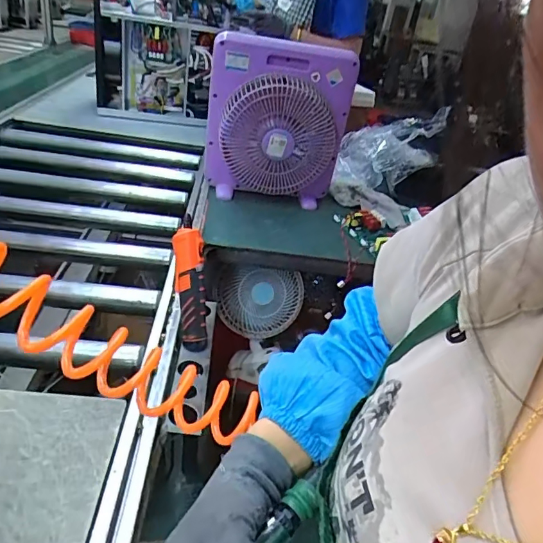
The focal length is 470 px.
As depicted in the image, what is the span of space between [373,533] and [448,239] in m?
0.166

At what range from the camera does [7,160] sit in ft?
3.839

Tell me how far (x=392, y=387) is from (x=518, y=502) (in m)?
0.091

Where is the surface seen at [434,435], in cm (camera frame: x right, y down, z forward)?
(7.9, 8.0, 23.0)

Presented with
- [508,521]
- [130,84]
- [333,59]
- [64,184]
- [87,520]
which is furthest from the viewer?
[130,84]

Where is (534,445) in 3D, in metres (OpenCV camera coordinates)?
(0.104, 0.069, 0.188)

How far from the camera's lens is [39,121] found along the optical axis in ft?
4.438

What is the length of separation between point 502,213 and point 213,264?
0.812 m

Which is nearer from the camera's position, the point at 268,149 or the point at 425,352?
the point at 425,352

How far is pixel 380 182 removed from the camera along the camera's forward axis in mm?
1229

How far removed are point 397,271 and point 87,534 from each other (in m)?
0.403

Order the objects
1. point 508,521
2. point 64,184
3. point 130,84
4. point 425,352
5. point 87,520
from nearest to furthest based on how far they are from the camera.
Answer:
point 508,521
point 425,352
point 87,520
point 64,184
point 130,84

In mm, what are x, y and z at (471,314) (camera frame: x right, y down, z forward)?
(87, 19, 206)

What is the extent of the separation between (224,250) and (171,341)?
295mm

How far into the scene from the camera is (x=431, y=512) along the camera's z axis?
0.210 metres

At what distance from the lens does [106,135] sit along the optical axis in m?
1.386

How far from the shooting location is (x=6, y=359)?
2.281 feet

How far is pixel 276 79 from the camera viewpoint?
1.021 metres

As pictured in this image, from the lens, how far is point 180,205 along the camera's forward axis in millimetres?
1226

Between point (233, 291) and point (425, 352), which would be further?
point (233, 291)

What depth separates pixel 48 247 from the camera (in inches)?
36.52

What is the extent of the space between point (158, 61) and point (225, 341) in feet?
3.120

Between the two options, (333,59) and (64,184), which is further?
(64,184)
